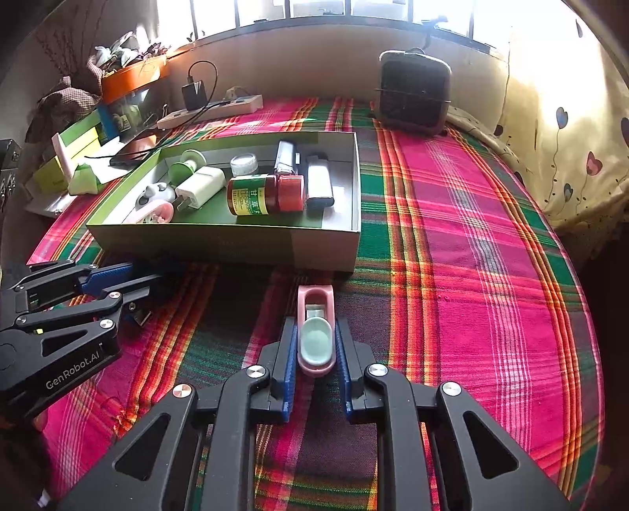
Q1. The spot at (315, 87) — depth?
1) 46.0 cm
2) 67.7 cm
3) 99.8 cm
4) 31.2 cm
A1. 1) 46.0 cm

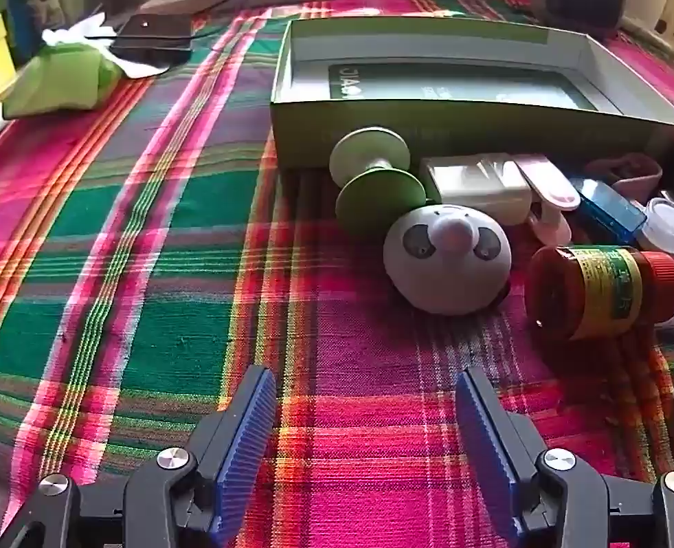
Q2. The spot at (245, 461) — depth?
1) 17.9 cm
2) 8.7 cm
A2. 2) 8.7 cm

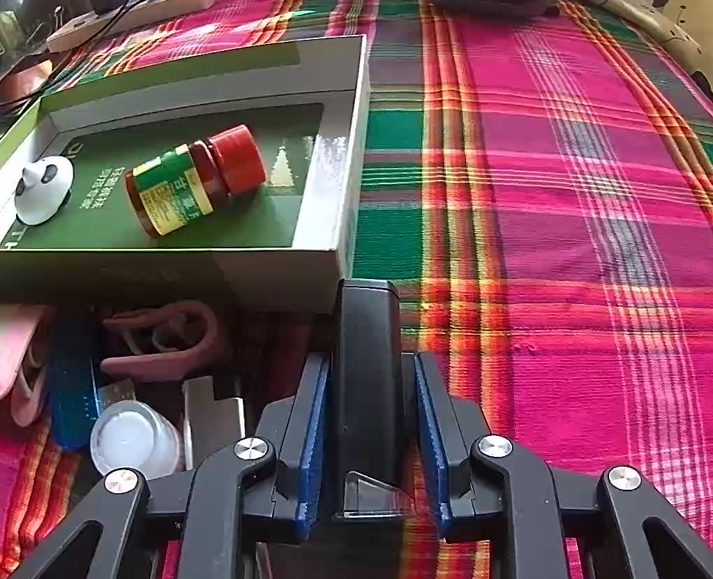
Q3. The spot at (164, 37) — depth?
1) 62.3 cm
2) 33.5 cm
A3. 2) 33.5 cm

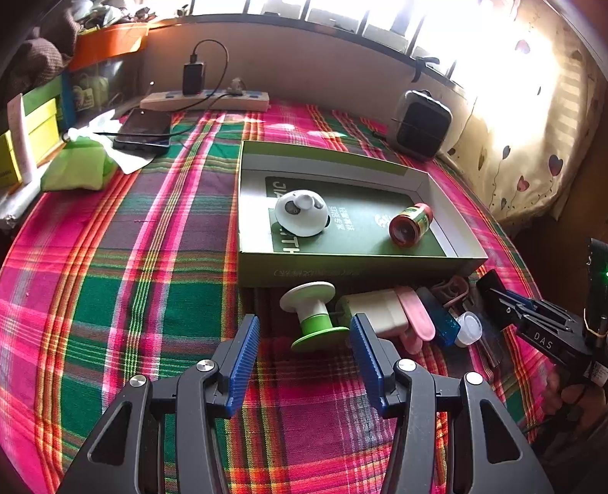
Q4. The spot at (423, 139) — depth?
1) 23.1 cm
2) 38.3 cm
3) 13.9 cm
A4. 2) 38.3 cm

